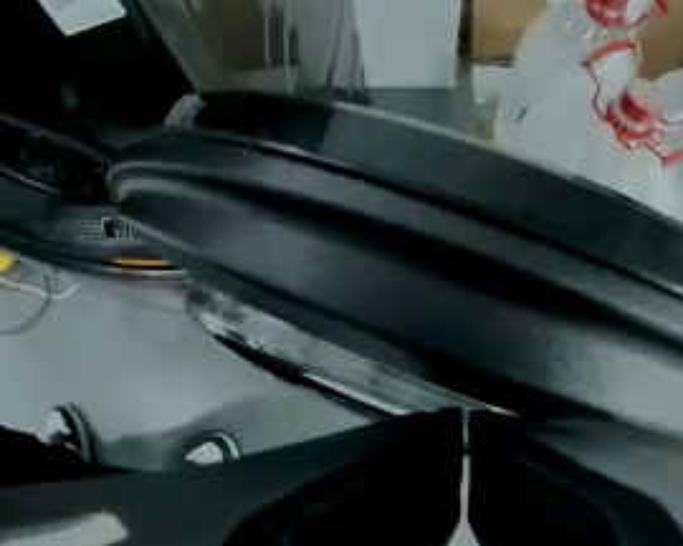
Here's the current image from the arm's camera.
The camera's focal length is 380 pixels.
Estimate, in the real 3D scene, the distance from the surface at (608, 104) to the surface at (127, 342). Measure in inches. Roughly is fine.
41 in
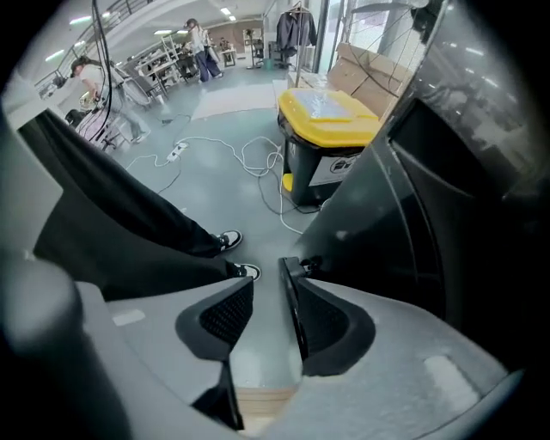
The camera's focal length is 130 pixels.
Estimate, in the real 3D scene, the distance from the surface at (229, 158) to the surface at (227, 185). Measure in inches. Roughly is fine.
10 in
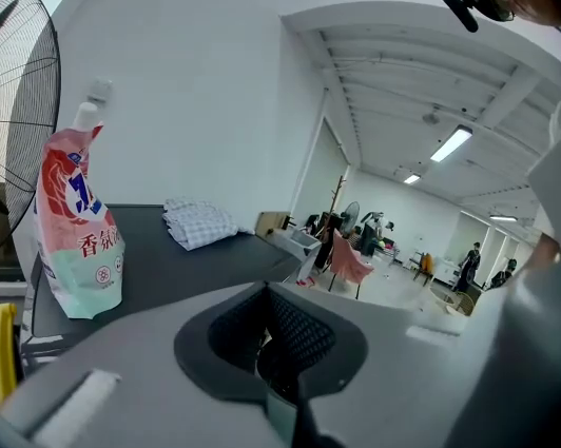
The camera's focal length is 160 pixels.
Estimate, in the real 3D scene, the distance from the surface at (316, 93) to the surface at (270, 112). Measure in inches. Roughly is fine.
36 in
